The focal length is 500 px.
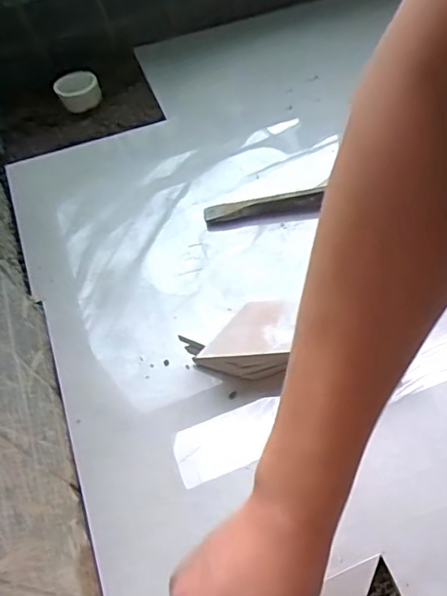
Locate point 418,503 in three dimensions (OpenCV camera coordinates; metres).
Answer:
(0.153, 0.163, 0.347)

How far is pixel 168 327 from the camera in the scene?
1.675ft

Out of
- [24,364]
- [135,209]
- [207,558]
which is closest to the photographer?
[207,558]

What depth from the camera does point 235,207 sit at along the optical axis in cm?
59.1

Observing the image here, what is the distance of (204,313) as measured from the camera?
0.51m

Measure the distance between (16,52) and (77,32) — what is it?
86 mm

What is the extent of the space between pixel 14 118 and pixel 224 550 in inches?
26.52

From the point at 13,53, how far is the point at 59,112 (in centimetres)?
11.7

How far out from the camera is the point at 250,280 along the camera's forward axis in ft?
1.75

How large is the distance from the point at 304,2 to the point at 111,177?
16.14 inches

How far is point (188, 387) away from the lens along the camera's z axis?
465 mm

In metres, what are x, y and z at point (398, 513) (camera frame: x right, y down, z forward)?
(0.136, 0.170, 0.346)

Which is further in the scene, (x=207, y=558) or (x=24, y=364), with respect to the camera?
(x=24, y=364)

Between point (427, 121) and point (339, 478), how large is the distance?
0.18 metres

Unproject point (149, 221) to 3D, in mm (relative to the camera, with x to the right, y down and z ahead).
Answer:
(-113, -112, 929)

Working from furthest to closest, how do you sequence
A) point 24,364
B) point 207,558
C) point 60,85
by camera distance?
point 60,85
point 24,364
point 207,558

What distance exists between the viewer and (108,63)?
0.90 metres

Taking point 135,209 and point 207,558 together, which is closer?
point 207,558

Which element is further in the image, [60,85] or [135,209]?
[135,209]

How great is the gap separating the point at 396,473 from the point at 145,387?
239 mm

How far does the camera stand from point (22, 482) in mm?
333

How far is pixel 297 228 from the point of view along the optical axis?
570mm

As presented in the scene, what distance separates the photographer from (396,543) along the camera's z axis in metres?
0.33
